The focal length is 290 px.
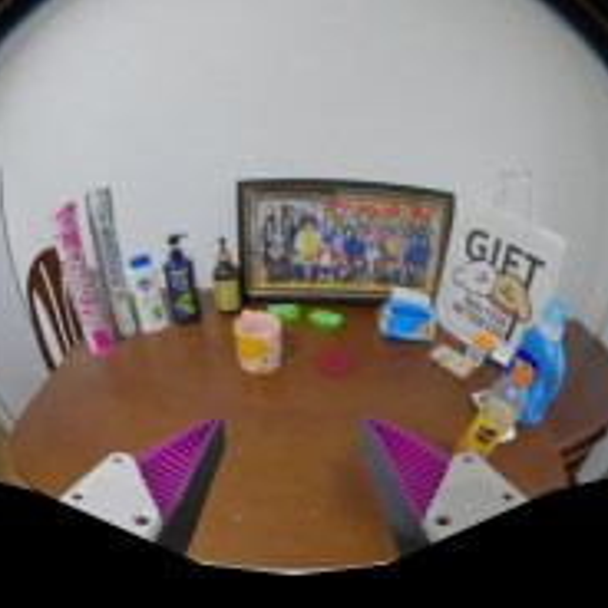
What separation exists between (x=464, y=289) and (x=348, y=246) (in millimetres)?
337

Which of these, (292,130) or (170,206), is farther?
(170,206)

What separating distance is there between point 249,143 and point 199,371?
62.6 cm

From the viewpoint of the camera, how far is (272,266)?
2.675 feet

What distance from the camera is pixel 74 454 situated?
13.77 inches

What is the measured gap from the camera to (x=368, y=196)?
74.8cm

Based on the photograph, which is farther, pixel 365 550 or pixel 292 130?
pixel 292 130

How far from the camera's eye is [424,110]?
25.64 inches

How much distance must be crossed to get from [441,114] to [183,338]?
98.4 cm

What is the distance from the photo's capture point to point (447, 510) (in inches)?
2.41

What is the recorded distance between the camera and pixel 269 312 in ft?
2.523

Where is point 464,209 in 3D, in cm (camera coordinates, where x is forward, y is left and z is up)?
(60.3, -39.5, 23.3)

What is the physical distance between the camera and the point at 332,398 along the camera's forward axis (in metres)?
0.533

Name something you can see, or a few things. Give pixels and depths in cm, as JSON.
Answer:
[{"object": "counter", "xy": [295, 414], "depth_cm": 49.9}, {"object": "orange cup", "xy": [259, 342], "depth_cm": 54.3}]

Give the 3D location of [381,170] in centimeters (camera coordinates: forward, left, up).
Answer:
(75.2, -22.6, 38.8)

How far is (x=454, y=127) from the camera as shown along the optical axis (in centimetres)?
66.4

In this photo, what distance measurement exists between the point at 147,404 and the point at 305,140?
2.525 ft
